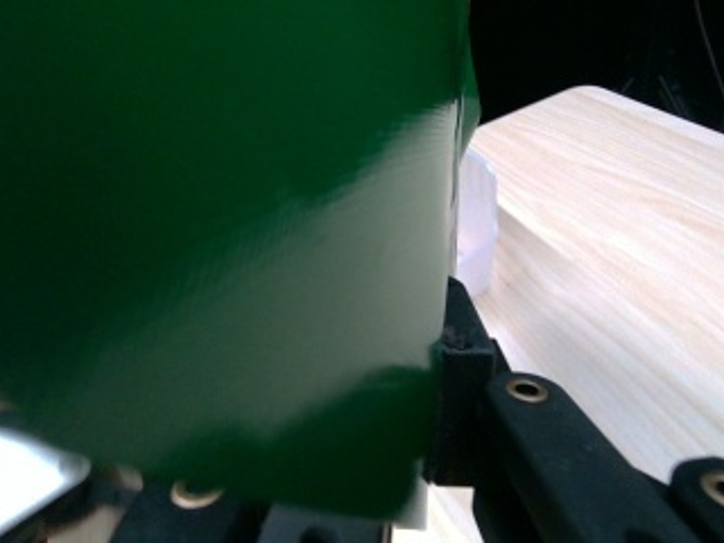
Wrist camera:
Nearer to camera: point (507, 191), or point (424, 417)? point (424, 417)
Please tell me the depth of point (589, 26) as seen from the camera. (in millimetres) ~1202 mm
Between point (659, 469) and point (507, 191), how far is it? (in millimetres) ~266 mm
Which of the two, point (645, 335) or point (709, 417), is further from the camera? point (645, 335)
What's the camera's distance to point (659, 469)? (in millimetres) ~247 mm
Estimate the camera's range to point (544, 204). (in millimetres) ~421 mm
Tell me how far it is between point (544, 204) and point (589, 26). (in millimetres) ~1036 mm
